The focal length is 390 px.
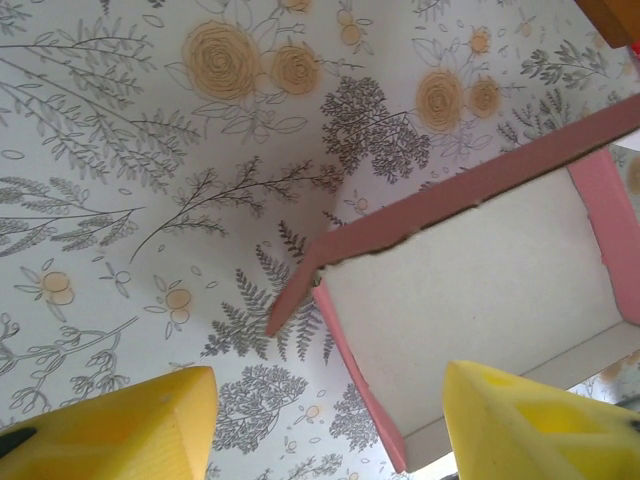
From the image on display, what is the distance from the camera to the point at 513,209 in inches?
10.10

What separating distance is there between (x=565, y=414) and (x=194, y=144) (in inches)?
7.65

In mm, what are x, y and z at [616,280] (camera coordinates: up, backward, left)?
(-28, -268, -203)

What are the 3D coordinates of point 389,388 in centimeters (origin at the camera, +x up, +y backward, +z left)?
(-9.8, -25.8, -4.4)

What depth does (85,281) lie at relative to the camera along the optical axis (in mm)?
194

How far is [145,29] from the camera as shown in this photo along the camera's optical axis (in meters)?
0.187

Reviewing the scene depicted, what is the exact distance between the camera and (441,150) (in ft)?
0.901

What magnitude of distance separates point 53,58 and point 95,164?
0.049m

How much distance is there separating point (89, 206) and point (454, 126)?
0.768ft

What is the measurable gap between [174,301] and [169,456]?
15.5cm

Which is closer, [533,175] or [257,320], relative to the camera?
[533,175]

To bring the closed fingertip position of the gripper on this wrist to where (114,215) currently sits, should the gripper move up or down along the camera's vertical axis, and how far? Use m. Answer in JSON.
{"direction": "up", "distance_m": 0.047}

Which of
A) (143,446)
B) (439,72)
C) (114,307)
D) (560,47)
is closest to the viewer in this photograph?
(143,446)

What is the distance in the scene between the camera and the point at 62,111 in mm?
179

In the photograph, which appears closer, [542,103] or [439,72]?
[439,72]

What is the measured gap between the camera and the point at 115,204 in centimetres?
19.4

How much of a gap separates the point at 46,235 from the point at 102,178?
37mm

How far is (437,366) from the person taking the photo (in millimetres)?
261

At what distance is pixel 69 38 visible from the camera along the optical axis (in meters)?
0.175

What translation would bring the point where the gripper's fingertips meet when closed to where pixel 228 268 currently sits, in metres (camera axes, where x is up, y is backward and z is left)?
(0.018, -0.130, 0.056)

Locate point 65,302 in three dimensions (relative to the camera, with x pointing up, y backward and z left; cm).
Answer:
(-3.1, -19.2, 12.8)

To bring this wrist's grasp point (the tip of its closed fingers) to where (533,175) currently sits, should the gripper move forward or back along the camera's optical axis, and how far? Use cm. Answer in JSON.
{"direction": "forward", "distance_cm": 4.7}

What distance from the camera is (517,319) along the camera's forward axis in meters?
0.265

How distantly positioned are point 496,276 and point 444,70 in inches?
5.68

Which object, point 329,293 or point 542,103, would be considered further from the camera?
point 542,103

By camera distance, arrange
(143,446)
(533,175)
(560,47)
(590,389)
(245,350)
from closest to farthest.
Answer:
(143,446)
(533,175)
(245,350)
(560,47)
(590,389)

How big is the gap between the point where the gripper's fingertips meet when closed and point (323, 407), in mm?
192
